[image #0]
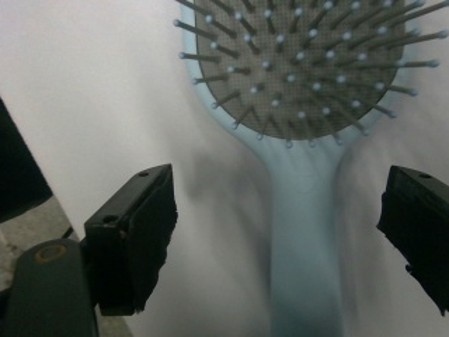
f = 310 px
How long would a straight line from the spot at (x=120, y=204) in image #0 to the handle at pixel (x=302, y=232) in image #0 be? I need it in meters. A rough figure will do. Roughly 0.06 meters.
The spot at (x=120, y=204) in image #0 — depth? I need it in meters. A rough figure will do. Approximately 0.07 meters.
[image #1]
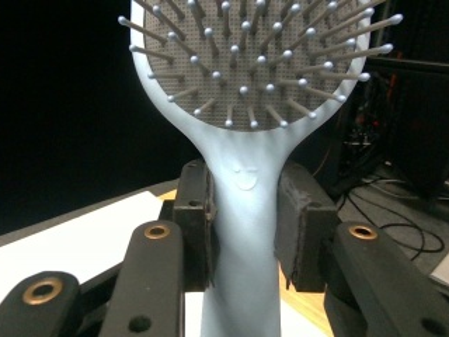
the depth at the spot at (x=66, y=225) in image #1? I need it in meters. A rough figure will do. Somewhere near 0.46 meters.
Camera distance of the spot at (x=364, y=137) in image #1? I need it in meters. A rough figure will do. Somewhere near 1.90 meters.
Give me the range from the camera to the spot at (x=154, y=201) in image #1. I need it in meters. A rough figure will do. It's 0.52 meters away.
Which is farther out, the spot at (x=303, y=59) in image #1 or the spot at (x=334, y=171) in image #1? The spot at (x=334, y=171) in image #1 is the more distant one.
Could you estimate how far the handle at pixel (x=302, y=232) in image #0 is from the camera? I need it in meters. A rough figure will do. 0.10 meters from the camera.
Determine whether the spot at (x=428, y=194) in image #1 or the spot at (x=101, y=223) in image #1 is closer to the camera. The closer one is the spot at (x=101, y=223) in image #1.
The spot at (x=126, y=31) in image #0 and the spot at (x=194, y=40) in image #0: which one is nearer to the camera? Closer: the spot at (x=194, y=40) in image #0
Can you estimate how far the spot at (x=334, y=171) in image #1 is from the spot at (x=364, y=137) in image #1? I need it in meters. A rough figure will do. It comes to 0.42 meters.
